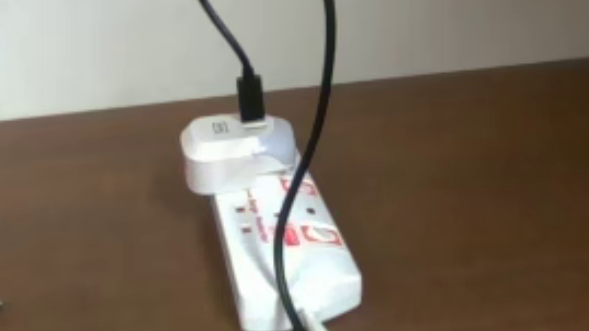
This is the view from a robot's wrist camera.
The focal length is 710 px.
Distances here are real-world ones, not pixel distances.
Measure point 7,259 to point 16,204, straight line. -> 2.6 inches
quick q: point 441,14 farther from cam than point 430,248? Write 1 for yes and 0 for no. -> 1
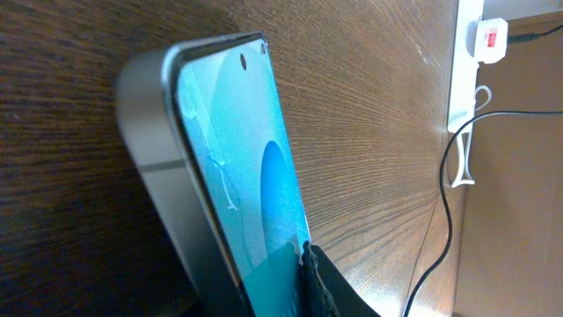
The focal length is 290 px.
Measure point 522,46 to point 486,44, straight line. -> 21.0 inches
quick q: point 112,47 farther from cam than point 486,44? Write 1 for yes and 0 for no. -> 0
